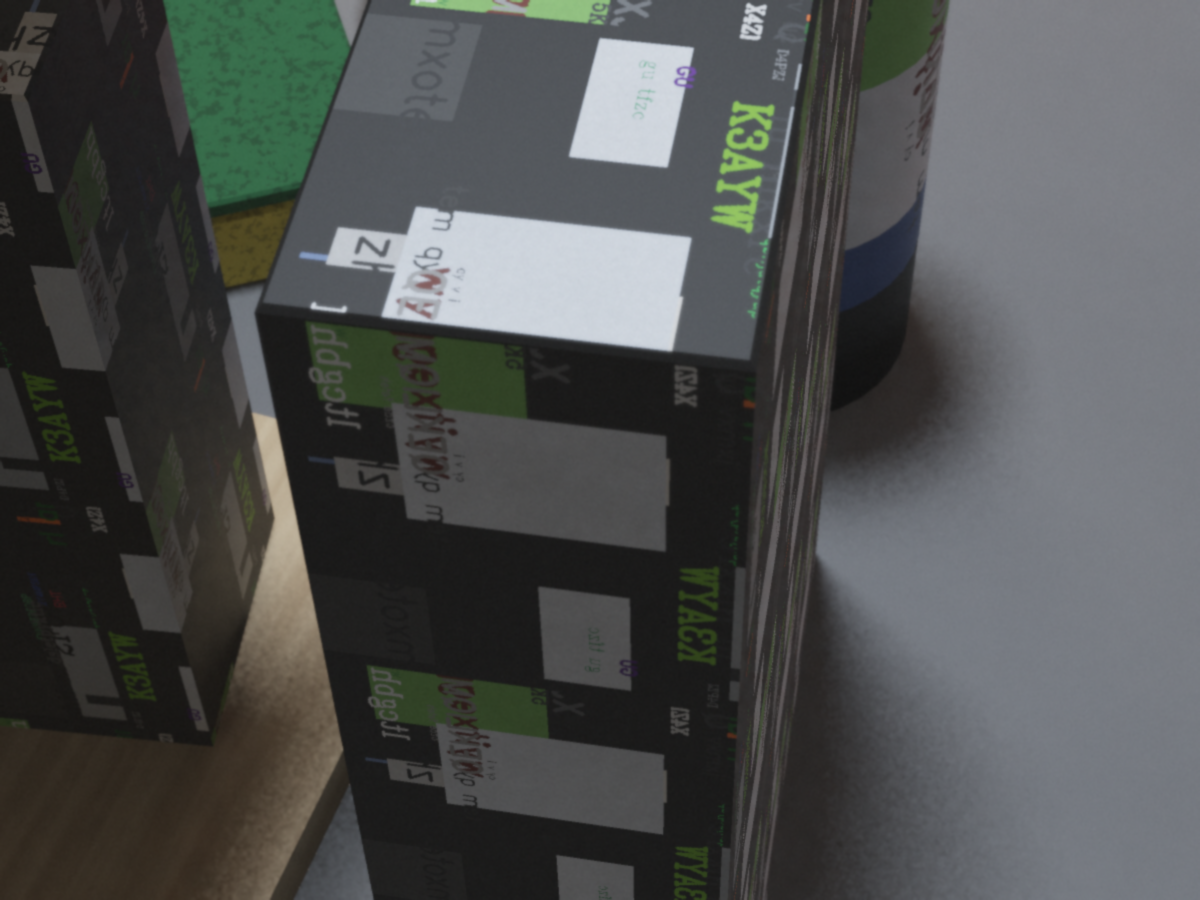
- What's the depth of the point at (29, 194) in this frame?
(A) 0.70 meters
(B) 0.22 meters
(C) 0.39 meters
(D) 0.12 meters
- C
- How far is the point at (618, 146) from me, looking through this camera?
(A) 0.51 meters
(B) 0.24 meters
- B
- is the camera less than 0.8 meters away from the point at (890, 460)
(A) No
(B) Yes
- B
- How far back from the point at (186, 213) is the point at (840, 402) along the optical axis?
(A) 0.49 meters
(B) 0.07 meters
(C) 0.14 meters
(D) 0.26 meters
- C
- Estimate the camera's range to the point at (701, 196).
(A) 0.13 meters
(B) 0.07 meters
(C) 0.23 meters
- C
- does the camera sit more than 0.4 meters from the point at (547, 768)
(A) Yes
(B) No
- B
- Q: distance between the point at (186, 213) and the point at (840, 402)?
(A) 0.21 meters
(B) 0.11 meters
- A
